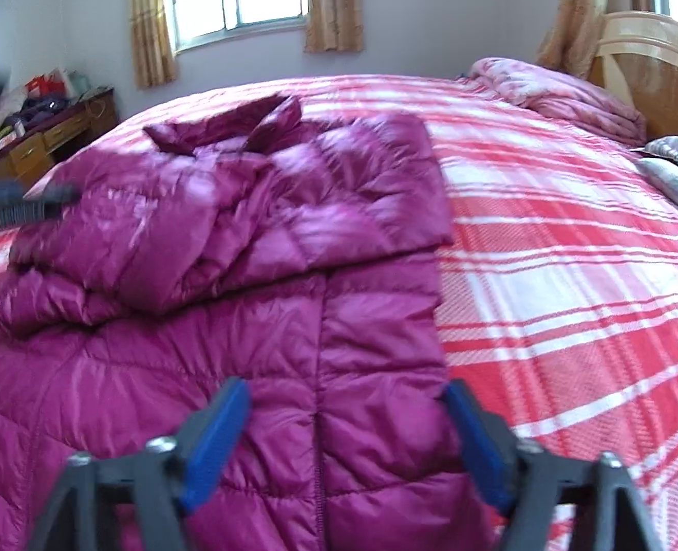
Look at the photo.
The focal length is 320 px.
checking depth order, the folded pink blanket at (557,92) or the jacket at (259,308) nearer the camera?
A: the folded pink blanket B: the jacket
B
Ranking the surface at (539,264) and the surface at (246,56) by distance from the camera, which comes out farther?
A: the surface at (246,56) B: the surface at (539,264)
A
Compare the depth of the surface at (229,522) and the surface at (416,65). Which is farther?
A: the surface at (416,65) B: the surface at (229,522)
A
Would the surface at (550,428) be more than 20 cm from the camera in this shot?
A: No B: Yes
A
I need to know which is nearer the camera, the surface at (258,458) or the surface at (159,195).
A: the surface at (159,195) B: the surface at (258,458)
B
